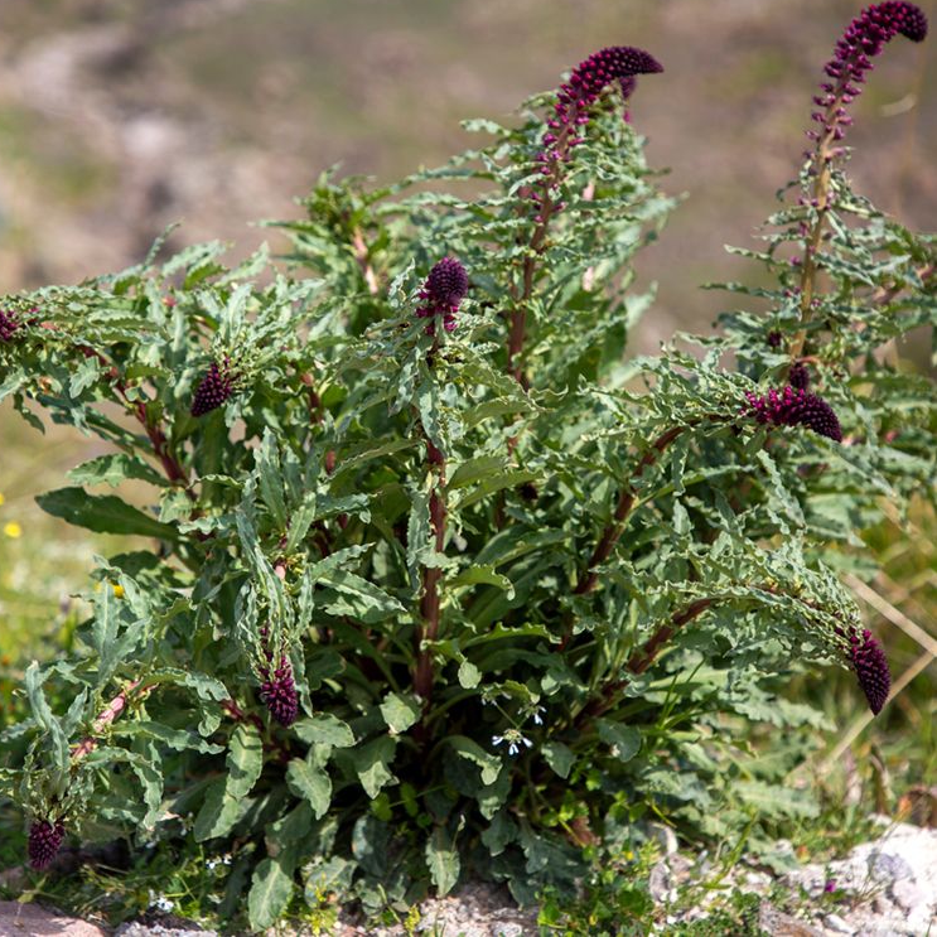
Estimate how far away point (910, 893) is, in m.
3.107
